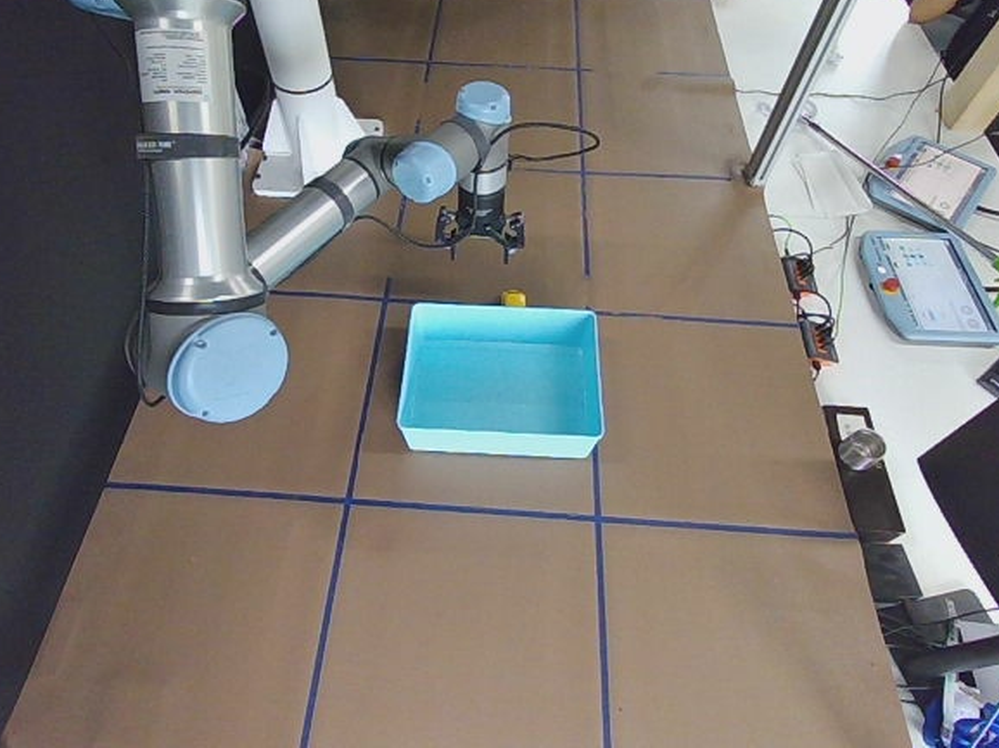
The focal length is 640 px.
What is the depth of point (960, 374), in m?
1.278
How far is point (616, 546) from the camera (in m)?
0.982
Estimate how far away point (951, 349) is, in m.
1.309
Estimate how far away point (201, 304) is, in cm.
61.5
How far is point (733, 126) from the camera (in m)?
1.562
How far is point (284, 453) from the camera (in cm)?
107.1
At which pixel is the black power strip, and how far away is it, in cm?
(820, 348), 127.6 cm
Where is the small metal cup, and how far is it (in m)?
(859, 450), 1.082 m
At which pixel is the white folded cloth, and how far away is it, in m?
(823, 182), 1.592 m
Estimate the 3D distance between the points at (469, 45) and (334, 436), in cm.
120.3
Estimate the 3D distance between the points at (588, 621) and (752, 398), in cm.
49.0
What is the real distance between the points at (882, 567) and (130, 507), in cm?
121.2
